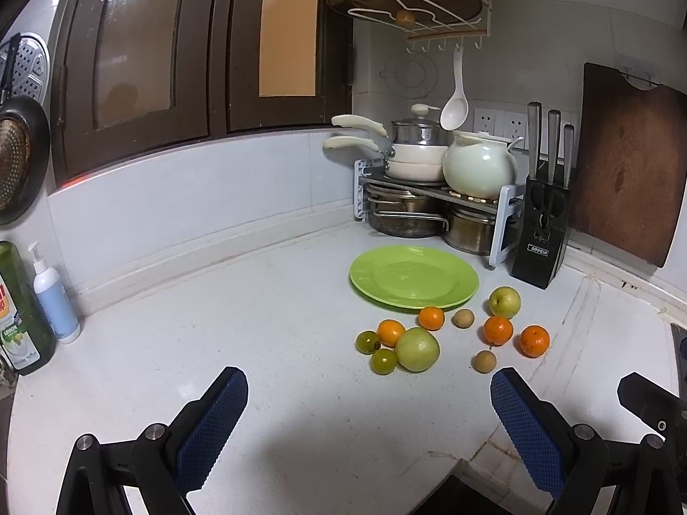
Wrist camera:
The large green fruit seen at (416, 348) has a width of 4.7 cm.
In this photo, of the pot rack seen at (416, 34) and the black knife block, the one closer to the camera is the black knife block.
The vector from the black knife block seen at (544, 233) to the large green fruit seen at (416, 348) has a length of 35.2 cm.
